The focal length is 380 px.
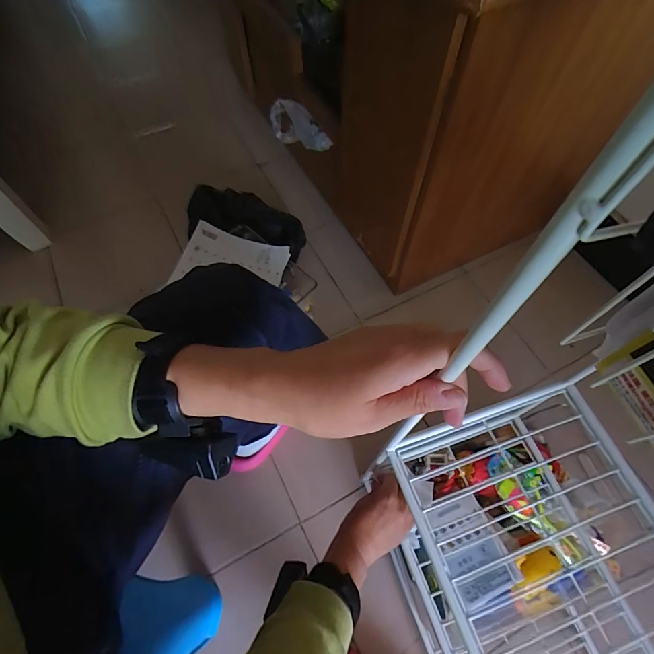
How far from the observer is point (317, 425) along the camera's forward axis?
223 mm

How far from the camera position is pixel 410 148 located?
88.2 centimetres

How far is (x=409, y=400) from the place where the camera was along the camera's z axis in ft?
0.73

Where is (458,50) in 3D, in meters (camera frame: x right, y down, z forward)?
(0.159, -0.334, 0.456)

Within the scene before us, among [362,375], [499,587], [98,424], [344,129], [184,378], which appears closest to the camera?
[362,375]

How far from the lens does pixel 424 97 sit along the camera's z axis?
0.72 metres

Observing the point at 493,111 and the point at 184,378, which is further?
the point at 493,111

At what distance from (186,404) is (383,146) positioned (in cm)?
81.5

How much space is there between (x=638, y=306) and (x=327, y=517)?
0.62 m

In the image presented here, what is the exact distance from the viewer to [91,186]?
135.1cm

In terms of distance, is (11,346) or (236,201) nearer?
(11,346)

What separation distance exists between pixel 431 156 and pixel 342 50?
254mm

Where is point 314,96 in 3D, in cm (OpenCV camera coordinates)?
(-2.5, -47.0, 76.8)

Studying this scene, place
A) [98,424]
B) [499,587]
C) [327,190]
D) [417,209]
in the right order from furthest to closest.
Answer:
1. [327,190]
2. [417,209]
3. [499,587]
4. [98,424]

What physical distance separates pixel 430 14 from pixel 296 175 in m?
0.59

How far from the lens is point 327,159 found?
3.194 feet

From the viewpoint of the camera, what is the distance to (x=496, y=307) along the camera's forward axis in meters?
0.15

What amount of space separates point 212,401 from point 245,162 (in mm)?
1080

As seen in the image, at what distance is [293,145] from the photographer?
94.2cm

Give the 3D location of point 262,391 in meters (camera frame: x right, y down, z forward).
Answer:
(-0.039, 0.039, 0.226)

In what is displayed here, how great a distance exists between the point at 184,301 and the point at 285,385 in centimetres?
18.3

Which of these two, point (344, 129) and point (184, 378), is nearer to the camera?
point (184, 378)

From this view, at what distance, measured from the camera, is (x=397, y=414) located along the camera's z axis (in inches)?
8.83
